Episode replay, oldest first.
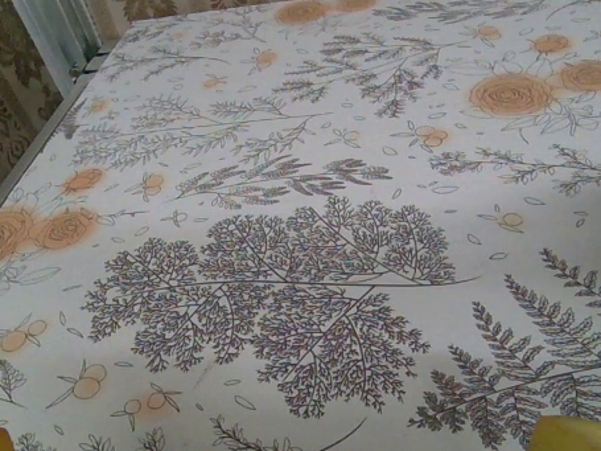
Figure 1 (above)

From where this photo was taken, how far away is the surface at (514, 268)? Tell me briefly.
Maybe 20.2 cm.
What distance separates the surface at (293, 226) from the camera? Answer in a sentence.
The depth is 23.5 cm.
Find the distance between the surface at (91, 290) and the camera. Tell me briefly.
Estimated at 22.5 cm.
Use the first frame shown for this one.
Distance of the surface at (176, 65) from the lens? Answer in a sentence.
I'd estimate 36.9 cm.
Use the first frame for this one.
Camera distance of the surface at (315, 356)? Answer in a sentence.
The camera is 18.6 cm from the surface at (315, 356).
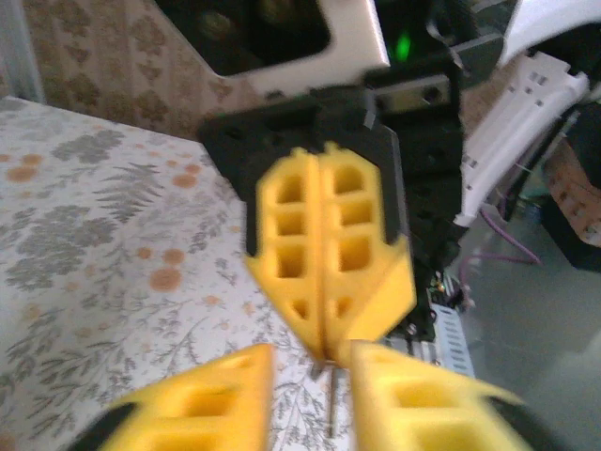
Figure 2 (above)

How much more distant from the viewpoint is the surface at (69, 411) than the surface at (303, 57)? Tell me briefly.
By about 21.7 cm.
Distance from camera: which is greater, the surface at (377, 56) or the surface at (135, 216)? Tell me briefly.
Probably the surface at (135, 216).
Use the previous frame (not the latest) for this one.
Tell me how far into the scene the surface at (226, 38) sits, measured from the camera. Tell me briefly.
38.6 cm.
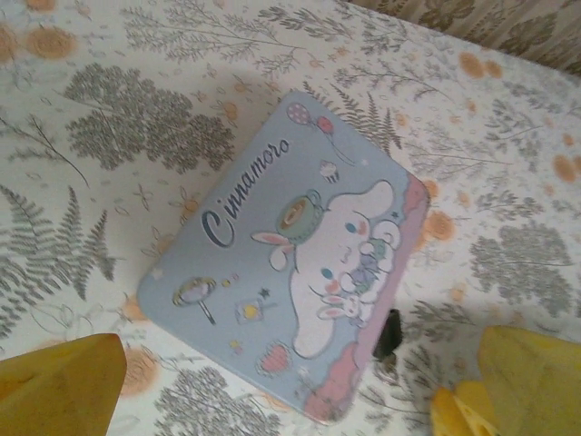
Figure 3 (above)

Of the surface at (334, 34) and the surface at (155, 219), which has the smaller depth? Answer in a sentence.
That's the surface at (155, 219).
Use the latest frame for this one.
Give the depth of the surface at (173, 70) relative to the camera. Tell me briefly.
30.0 cm from the camera.
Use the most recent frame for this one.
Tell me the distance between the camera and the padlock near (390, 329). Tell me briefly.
Roughly 27.8 cm.
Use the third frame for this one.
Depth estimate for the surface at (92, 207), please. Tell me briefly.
Looks like 24.5 cm.
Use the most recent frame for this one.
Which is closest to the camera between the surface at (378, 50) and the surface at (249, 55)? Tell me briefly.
The surface at (249, 55), by the look of it.
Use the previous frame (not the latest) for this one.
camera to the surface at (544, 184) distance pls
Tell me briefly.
74.3 cm, roughly.
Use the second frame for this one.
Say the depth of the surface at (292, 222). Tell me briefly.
Depth: 11.7 cm.
